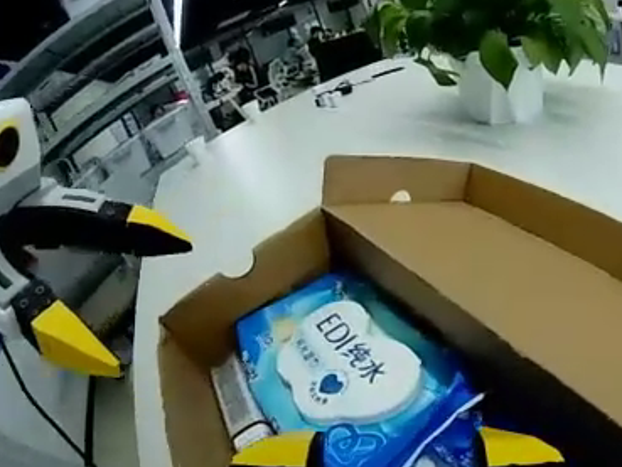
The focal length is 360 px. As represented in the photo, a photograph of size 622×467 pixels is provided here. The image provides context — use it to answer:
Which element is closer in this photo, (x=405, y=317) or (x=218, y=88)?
(x=405, y=317)

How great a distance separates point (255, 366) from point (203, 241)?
368 millimetres

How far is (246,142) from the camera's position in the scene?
1085mm

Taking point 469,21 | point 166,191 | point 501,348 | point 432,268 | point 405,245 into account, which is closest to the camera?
point 501,348

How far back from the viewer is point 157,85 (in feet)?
7.64

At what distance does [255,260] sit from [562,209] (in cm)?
23.5

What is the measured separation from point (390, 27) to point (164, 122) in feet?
6.02

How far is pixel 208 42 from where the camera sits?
5.50m

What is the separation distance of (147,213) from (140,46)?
3.69m

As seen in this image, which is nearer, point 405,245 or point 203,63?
point 405,245

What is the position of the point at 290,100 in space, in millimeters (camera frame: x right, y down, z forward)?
(-108, -573, 1468)

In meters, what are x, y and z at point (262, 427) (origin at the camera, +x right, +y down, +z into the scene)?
(-0.037, 0.120, 0.201)

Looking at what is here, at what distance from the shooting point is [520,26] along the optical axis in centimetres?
35.0

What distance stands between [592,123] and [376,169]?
1.274 feet

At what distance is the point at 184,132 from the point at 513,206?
6.814 feet

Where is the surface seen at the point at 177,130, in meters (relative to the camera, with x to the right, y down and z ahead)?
(-0.829, -0.626, 2.001)

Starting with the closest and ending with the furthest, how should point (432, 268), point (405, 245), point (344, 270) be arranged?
point (432, 268), point (405, 245), point (344, 270)

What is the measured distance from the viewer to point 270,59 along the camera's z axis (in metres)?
5.65

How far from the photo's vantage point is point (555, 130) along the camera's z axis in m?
0.41

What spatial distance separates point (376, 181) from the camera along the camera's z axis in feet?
0.93

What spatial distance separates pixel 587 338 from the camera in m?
0.11

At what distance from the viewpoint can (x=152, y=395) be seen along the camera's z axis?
32.3 centimetres

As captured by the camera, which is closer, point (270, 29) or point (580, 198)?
point (580, 198)
